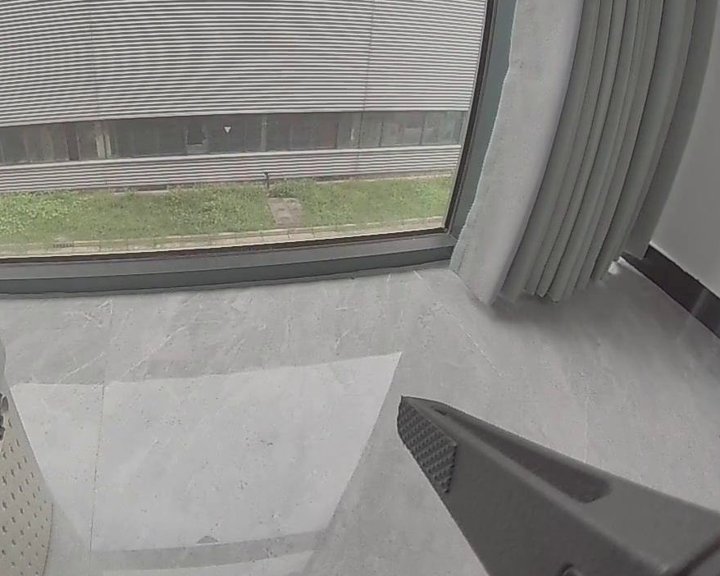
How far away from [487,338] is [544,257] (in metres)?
0.238

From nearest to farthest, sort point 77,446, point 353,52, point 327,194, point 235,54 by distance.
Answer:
point 77,446, point 235,54, point 353,52, point 327,194

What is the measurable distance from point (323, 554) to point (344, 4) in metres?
1.016

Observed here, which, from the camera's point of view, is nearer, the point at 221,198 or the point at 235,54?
the point at 235,54

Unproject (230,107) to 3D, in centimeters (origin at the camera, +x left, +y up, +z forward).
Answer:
(26.6, 39.3, 84.8)

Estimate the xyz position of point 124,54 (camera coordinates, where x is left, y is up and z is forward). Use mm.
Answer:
(449, 466, 675)

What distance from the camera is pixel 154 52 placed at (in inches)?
27.64

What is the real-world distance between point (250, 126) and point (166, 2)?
0.335 metres

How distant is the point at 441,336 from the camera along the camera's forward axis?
3.371ft

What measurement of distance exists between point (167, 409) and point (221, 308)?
11.87 inches

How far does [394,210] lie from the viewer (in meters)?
1.229

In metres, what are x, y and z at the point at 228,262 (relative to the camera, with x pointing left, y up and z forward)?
(0.317, 0.059, 1.024)

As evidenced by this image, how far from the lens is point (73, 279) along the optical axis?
2.785 feet

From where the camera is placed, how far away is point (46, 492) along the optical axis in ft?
1.571

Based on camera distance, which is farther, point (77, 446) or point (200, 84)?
point (200, 84)

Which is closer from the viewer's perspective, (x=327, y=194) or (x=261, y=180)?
(x=261, y=180)

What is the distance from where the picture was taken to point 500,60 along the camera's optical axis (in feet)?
3.325

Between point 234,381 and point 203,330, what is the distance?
0.509 feet

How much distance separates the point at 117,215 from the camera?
2.895 feet

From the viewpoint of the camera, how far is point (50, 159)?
0.728 m

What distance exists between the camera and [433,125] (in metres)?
1.115

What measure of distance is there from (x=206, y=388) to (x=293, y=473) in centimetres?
22.8

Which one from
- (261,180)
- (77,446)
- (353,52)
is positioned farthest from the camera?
(261,180)
